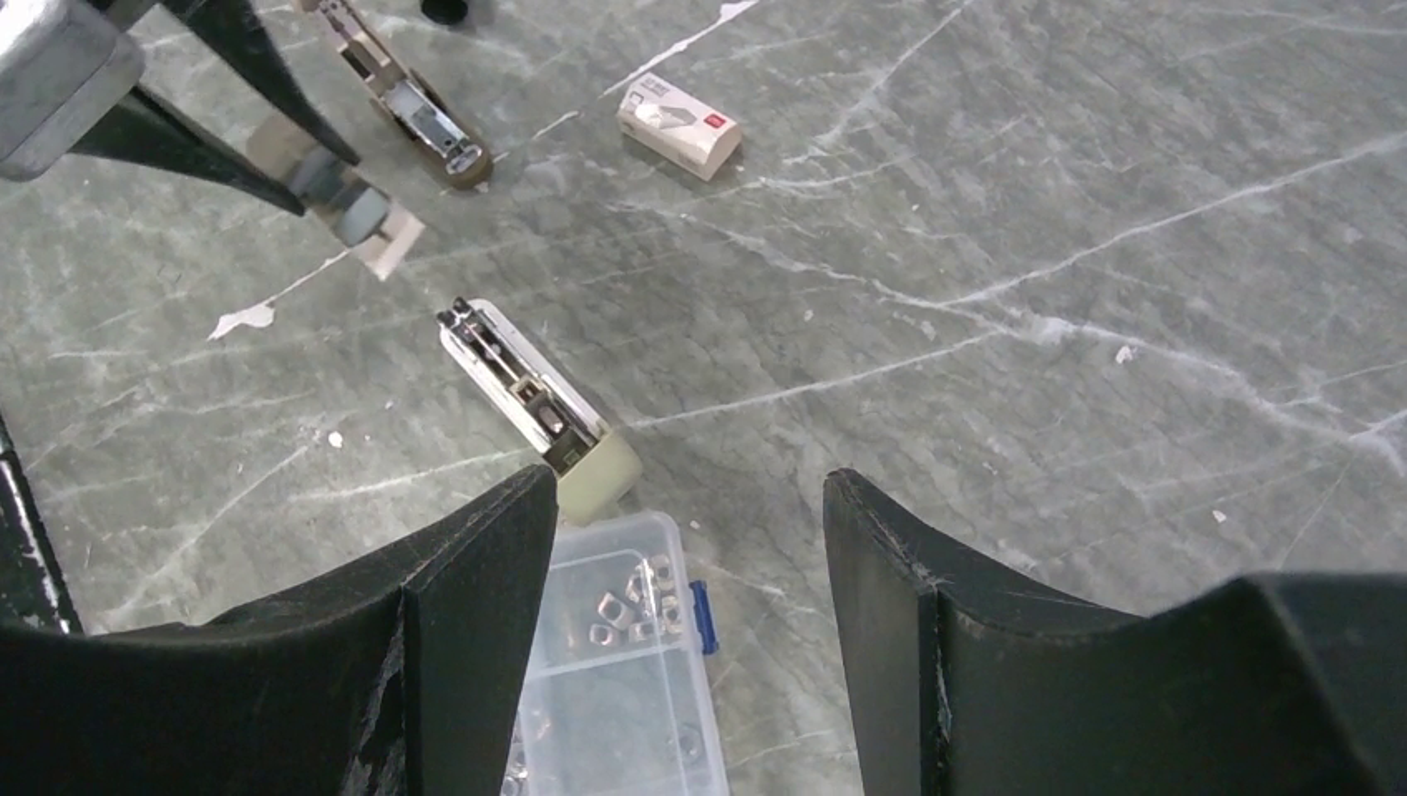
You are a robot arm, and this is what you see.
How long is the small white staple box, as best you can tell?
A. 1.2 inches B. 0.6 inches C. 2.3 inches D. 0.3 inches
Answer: C
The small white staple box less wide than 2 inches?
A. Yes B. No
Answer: A
